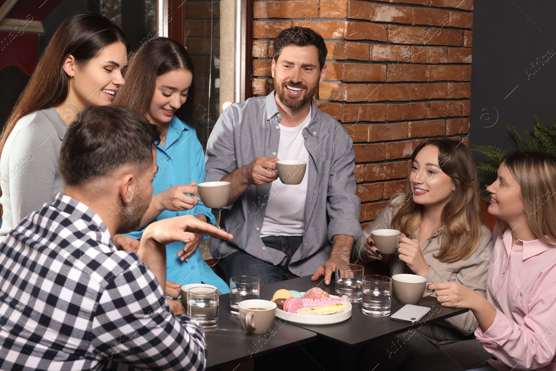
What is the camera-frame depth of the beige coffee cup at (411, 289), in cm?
179.6
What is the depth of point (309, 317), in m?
1.606
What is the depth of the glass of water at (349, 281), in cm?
185.7
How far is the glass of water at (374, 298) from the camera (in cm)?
170.5
